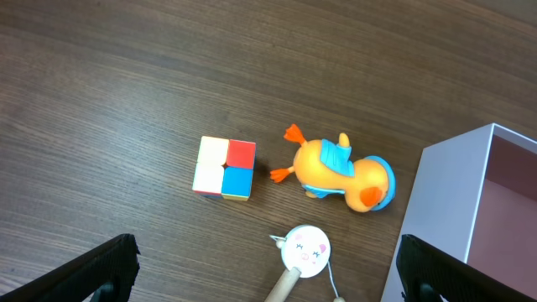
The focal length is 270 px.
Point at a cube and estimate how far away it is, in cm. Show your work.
Pixel: (237, 175)
Endpoints: (234, 199), (238, 168)
Apparent size = sqrt((238 - 234)^2 + (199 - 168)^2) = 31 px
Physical size ≈ 2.7 cm
Distance = focal length * physical size / apparent size = 270 * 2.7 / 31 = 23.5 cm
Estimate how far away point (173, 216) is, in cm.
27.1
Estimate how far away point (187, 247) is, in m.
0.265
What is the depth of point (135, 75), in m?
0.303
